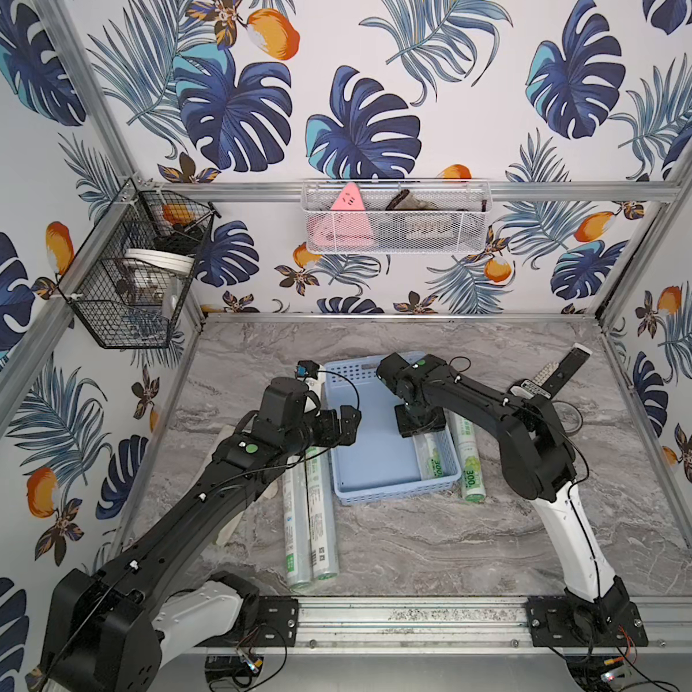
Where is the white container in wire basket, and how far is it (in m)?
(168, 280), 0.819 m
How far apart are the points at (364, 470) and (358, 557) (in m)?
0.174
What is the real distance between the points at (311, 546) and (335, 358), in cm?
48.8
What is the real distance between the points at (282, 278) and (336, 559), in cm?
74.9
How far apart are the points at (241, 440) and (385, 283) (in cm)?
72.4
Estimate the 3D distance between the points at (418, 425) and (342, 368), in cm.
25.5
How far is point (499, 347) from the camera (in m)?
1.172
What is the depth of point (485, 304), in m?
1.264
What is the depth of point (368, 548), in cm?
84.6
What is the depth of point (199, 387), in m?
1.090
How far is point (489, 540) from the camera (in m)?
0.857
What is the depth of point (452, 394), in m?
0.689
